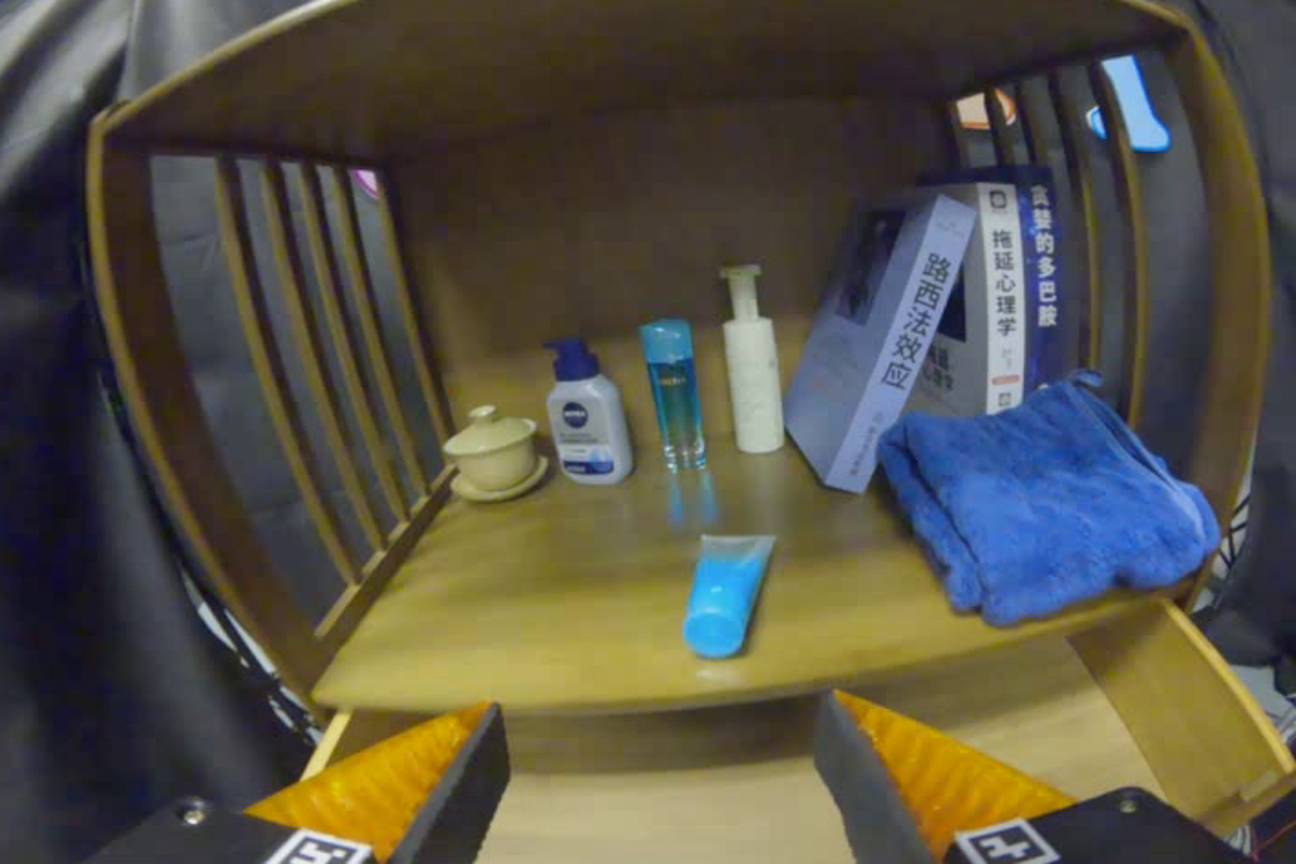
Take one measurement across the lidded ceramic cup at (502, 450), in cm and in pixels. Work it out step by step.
Physical span ≈ 8.4 cm
Endpoints: (449, 466), (540, 439)
Span in pixels = sqrt((540 - 449)^2 + (466 - 439)^2) = 95 px
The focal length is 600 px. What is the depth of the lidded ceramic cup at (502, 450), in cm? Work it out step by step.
Depth = focal length * physical span / span in pixels = 600 * 8.4 / 95 = 53.1 cm
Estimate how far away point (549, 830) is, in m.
0.318
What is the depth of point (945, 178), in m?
0.368
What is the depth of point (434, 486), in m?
0.516
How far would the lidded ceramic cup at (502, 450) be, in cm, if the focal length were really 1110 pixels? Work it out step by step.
Depth = focal length * physical span / span in pixels = 1110 * 8.4 / 95 = 98.1 cm
